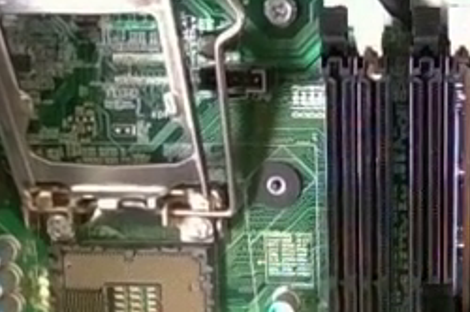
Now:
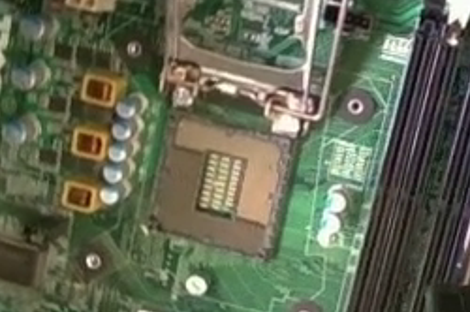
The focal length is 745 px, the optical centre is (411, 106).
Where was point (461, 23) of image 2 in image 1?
[376, 50]
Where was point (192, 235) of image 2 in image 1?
out of view
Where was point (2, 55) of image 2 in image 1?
out of view
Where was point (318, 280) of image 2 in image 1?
out of view
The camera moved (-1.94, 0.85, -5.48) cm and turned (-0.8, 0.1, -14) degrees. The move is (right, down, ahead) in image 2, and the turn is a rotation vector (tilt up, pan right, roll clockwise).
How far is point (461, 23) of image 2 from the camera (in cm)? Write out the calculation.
Same point in image 1: (376, 50)
Lens distortion: small
Corrected for the turn = (376, 50) rotated by (0.8, -0.1, 14) degrees = (391, 33)
Parallax in x = 391 - 461 = -70 px
Pixels from centre = 391 - 411 = -20 px
Depth = (focal length * move right - pixels from centre * move ahead) / parallax = (745 * (-1.94) - (-20) * (-5.48)) / (-70) = (-1445.3 - 109.6) / (-70) = -1554.9 / (-70) = 22.2 cm
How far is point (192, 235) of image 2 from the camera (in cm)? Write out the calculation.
Same point in image 1: out of view, so can't triangulate
Depth by eye ≈ 24.7 cm
